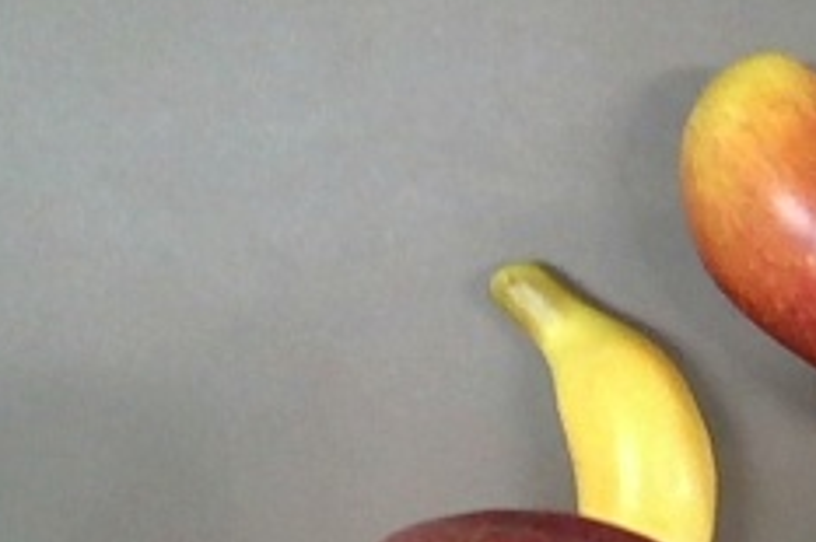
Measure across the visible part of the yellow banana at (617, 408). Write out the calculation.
Actual size ≈ 3.5 cm
Edges: (565, 429), (685, 381)
Size in pixels = √((685 - 565)² + (429 - 381)²) = 129 px
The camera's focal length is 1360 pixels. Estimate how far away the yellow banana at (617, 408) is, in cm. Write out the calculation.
Depth = focal length × actual size / size in pixels = 1360 × 3.5 / 129 = 36.9 cm
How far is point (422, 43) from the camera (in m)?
0.388
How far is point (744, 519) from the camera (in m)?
0.397
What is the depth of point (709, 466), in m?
0.370
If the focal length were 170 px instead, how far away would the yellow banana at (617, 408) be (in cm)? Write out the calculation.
Depth = focal length × actual size / size in pixels = 170 × 3.5 / 129 = 4.6 cm
